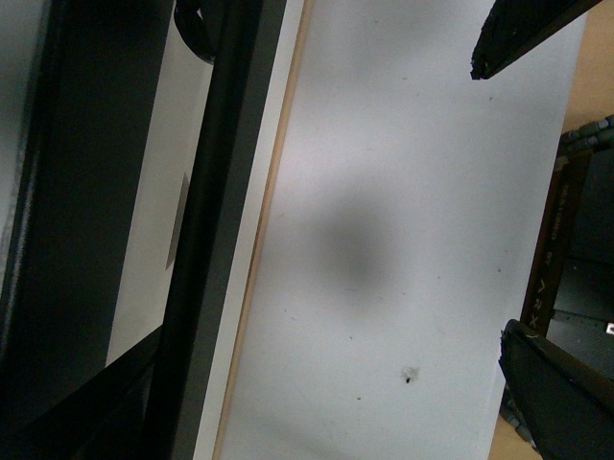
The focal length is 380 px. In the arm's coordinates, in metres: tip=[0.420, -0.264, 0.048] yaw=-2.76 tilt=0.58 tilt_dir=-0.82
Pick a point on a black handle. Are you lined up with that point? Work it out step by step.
Black handle: at (224, 211)
Spot straight below the gripper: (368, 274)
Offset right in the picture ≈ -0.017 m
Offset up in the picture ≈ 0.024 m
Picture right, in the arm's axes = (cos(yaw), sin(yaw)) = (cos(-2.76), sin(-2.76)) = (-0.928, -0.372)
Picture up, in the arm's axes = (-sin(yaw), cos(yaw)) = (0.372, -0.928)
Move = offset right × picture right + offset up × picture up = -0.017 × (-0.928, -0.372) + 0.024 × (0.372, -0.928) = (0.025, -0.016) m
New position = tip + move = (0.420, -0.264) + (0.025, -0.016) = (0.445, -0.280) m
Length of the move = √(0.025² + (-0.016)²) = 0.030 m
Lined up (within 0.02 m)? 0.030 ≥ 0.02, so no
